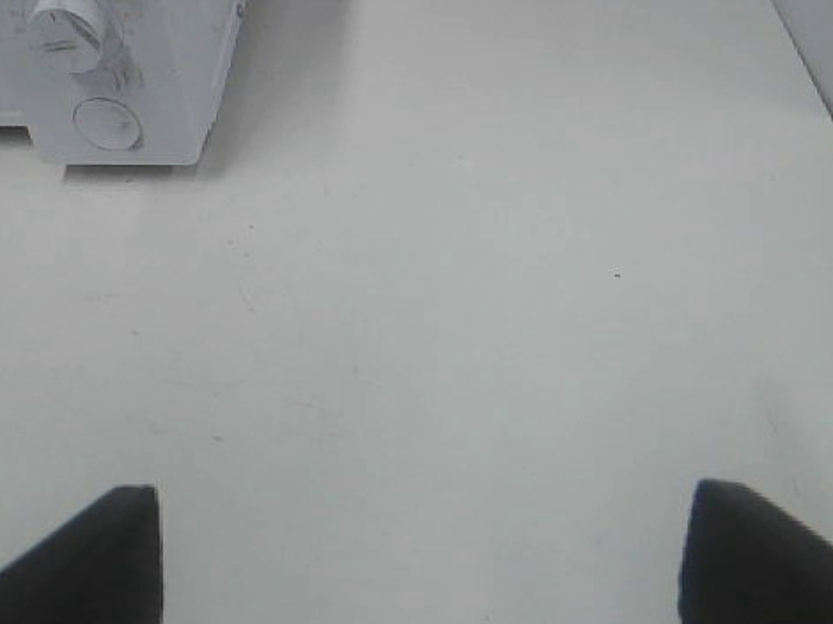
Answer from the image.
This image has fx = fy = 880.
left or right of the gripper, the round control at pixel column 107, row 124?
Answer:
Left.
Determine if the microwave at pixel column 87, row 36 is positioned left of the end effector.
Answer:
Yes.
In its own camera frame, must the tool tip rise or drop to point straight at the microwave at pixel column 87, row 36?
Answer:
Up.
